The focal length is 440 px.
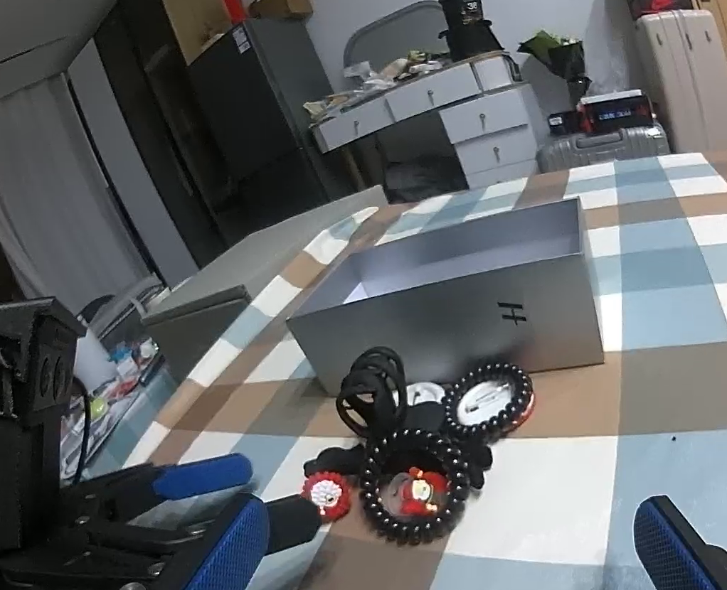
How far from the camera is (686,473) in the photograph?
123 mm

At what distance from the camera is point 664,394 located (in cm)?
16.3

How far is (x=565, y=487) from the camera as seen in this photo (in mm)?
149

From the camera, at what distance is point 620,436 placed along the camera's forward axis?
0.156m

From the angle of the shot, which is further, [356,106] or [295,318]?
[356,106]

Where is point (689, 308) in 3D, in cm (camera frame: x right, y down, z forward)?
(18.7, 0.1, 20.4)

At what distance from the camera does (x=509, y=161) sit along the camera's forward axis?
1.689 meters

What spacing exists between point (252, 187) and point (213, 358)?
2.047 meters

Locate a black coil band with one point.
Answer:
(415, 493)

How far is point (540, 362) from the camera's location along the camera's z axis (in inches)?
8.52

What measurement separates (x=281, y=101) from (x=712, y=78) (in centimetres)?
184.6

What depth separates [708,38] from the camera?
99.4 centimetres

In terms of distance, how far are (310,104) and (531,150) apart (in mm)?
1116

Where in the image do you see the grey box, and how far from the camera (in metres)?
(464, 312), 0.221 metres

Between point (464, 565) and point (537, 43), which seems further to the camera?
point (537, 43)

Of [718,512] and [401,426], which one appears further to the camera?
[401,426]

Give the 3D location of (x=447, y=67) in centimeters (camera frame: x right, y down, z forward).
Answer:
(28.8, -94.5, 160.5)

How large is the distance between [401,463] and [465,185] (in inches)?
76.79

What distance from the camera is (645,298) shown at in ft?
0.767
